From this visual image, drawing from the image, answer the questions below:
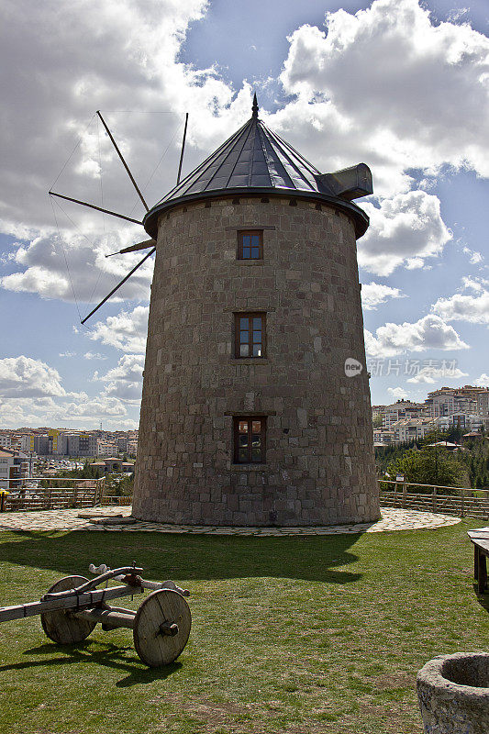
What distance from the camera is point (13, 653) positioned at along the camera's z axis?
5.95 metres

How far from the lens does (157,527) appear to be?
51.5ft

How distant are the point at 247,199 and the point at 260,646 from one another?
13248mm

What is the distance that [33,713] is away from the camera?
457cm

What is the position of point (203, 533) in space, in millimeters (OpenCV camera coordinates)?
(-954, 3848, 14336)

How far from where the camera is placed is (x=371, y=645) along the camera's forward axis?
627 cm

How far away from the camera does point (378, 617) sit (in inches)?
289

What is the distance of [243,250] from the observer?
17.3 meters

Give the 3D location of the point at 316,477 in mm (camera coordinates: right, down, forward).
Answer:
(1877, 2863, 16062)

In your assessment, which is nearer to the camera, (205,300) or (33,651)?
(33,651)

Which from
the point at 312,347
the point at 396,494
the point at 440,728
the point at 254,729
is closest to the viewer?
the point at 440,728

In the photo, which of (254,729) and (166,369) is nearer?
(254,729)

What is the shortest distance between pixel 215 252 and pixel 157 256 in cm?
259

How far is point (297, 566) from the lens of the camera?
1044 cm

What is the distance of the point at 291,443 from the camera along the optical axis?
52.6 feet

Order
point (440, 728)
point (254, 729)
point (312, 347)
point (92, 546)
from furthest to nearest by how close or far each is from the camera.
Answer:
point (312, 347), point (92, 546), point (254, 729), point (440, 728)

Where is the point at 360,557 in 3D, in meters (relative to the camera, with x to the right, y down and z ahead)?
(2.12, 3.49, 11.38)

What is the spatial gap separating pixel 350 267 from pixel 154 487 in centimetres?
856

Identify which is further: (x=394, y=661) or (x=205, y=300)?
(x=205, y=300)

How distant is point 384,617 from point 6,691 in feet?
14.0

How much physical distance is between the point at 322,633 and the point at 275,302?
1102 centimetres

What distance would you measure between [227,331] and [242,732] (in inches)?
505

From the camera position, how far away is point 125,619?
18.7 feet
